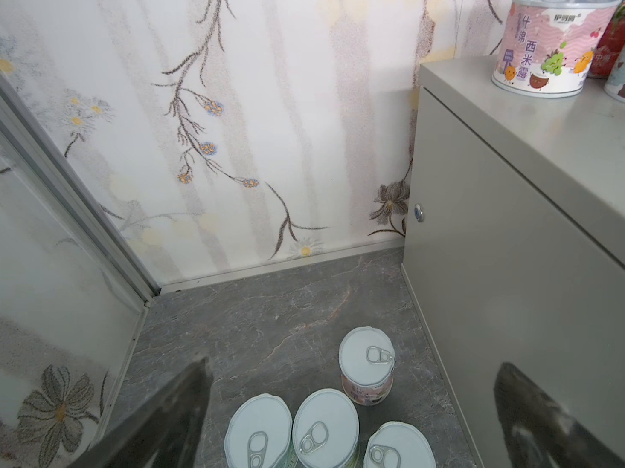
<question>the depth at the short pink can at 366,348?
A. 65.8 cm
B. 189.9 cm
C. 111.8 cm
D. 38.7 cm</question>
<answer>D. 38.7 cm</answer>
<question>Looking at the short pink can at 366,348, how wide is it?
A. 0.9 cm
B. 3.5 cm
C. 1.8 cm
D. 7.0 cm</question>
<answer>D. 7.0 cm</answer>
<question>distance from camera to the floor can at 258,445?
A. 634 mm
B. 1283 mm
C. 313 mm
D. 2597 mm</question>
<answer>C. 313 mm</answer>
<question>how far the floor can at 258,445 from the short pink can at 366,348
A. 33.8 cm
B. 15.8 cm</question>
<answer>B. 15.8 cm</answer>
